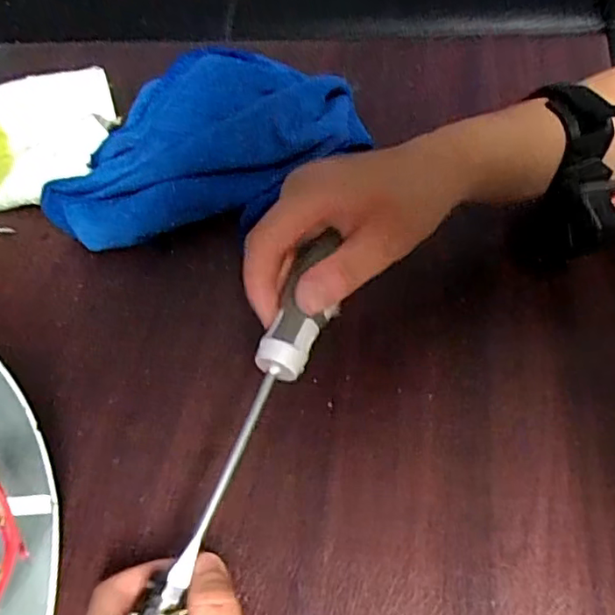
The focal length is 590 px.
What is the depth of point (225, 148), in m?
0.396
